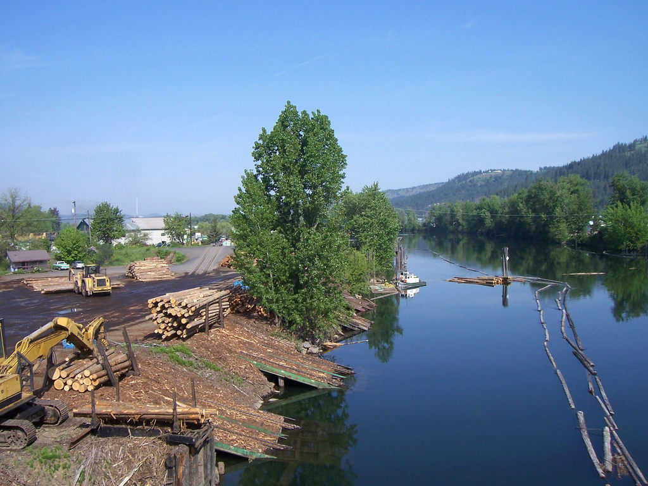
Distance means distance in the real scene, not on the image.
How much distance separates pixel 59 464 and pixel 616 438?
16.2m

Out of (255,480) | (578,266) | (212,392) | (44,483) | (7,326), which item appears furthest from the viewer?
(578,266)

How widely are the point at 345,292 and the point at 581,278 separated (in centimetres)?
2779

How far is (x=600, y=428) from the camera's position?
709 inches

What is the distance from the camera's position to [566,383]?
74.5ft

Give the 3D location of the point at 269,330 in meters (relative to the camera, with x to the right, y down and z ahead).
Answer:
(-2.77, 4.50, 26.83)

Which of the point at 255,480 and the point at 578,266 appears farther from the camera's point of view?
the point at 578,266

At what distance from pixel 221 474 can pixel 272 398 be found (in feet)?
19.6

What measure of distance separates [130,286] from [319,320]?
21.3 m

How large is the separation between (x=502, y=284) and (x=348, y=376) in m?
33.8

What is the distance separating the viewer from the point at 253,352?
76.1 feet

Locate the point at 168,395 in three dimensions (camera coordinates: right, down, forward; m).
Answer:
(-5.01, 4.89, 16.81)

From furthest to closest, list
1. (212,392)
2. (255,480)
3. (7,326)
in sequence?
1. (7,326)
2. (212,392)
3. (255,480)

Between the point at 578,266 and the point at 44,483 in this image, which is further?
the point at 578,266

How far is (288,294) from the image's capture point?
88.9 ft

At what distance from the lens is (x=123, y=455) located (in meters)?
12.8

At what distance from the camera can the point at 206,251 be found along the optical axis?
66.6 meters

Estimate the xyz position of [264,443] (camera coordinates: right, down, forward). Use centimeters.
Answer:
(-181, 614, 1603)

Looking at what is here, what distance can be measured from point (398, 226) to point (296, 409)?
40.0 meters

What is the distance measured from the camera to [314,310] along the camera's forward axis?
2719cm

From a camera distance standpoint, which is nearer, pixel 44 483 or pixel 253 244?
pixel 44 483

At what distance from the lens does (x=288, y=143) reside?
2822cm

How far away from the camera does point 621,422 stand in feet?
61.1
